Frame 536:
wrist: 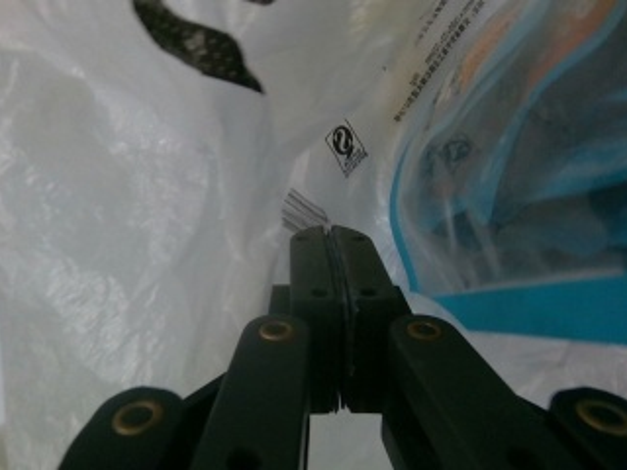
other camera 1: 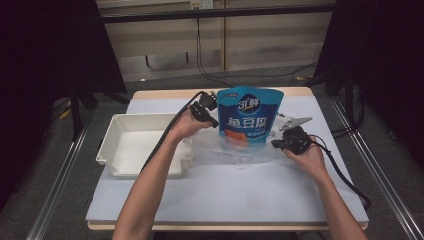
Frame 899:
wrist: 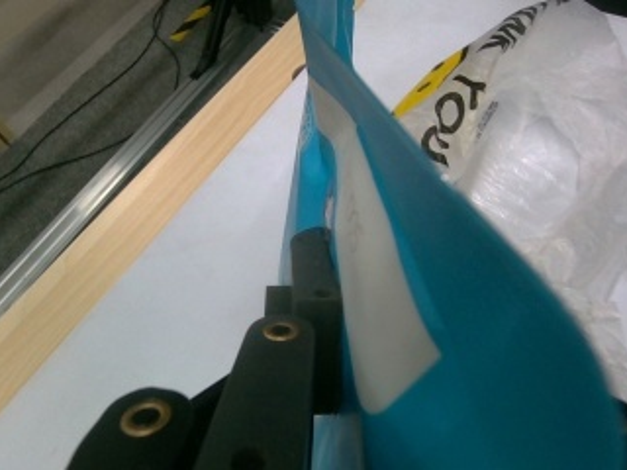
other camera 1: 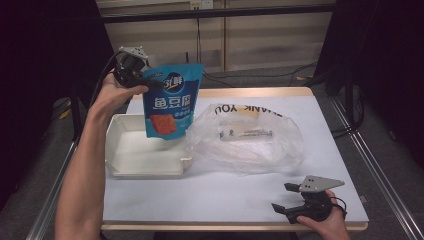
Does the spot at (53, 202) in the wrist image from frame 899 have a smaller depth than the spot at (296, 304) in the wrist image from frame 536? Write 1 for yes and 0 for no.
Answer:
0
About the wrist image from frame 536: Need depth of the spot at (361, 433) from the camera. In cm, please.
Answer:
15.7
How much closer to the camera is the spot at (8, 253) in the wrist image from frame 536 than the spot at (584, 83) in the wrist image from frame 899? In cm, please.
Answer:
26.1
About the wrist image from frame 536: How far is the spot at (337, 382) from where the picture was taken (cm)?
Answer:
8.2
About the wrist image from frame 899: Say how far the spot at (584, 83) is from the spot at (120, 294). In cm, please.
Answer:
47.2
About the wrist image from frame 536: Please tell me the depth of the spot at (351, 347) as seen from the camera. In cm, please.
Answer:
8.0
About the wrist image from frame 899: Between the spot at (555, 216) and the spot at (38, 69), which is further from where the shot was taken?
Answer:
spot at (38, 69)
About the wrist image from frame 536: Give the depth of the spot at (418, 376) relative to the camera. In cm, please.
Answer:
6.2
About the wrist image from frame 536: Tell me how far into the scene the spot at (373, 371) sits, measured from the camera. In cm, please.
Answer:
7.9
